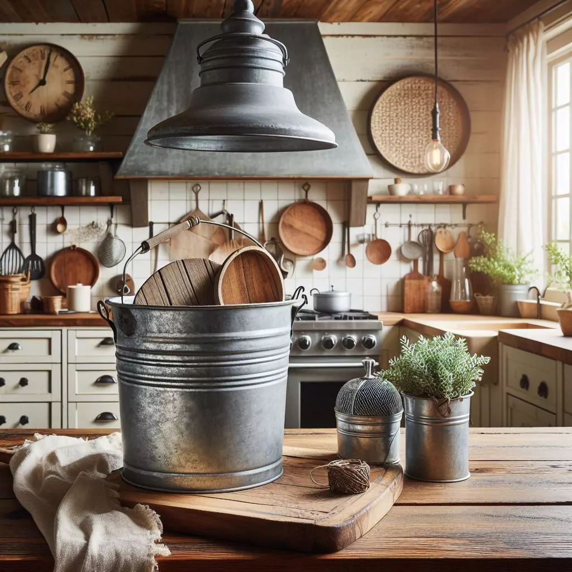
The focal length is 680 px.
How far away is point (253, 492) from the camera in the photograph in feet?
3.64

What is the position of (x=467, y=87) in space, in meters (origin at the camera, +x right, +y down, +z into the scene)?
(1.19, -1.30, 4.45)

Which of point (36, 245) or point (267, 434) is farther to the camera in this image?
point (36, 245)

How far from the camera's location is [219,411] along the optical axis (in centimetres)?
110

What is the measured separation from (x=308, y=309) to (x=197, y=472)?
10.1 feet

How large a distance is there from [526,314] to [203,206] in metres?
2.07

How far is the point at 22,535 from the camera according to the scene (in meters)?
1.00

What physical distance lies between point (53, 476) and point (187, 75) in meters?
3.23

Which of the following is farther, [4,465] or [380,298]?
[380,298]

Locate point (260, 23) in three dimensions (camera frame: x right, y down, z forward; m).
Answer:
(-0.05, -0.52, 1.35)

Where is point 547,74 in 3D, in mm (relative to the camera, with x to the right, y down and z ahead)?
(1549, -1254, 4023)

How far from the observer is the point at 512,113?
409 cm

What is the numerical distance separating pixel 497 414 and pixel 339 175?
1.65m

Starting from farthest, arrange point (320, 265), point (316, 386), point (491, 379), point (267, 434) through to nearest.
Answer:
point (320, 265), point (316, 386), point (491, 379), point (267, 434)

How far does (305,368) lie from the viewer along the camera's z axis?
3.64m

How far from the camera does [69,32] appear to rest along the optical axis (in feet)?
14.1

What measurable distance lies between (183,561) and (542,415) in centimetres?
204

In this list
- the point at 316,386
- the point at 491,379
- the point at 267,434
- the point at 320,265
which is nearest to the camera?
the point at 267,434

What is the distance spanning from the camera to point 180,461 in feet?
3.65

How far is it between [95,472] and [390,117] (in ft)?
11.7

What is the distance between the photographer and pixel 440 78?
14.5 ft

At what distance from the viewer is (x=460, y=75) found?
4438 millimetres
